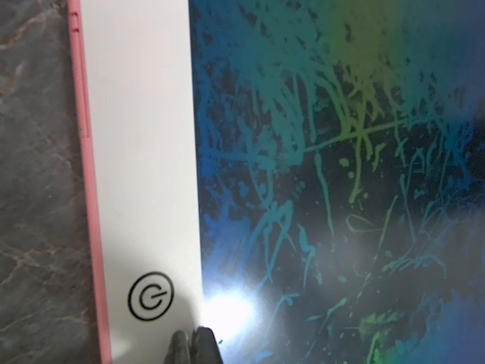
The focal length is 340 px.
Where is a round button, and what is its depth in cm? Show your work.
Pixel: (150, 292)
Opposite edges: (150, 272), (150, 320)
Span in pixels = 320 - 272 = 48 px
True span ≈ 1.3 cm
Depth = focal length · true span / span in pixels = 340 · 1.3 / 48 = 9.2 cm
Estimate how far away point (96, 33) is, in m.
0.081
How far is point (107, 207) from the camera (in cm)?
8.6
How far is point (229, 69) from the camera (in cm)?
9.5
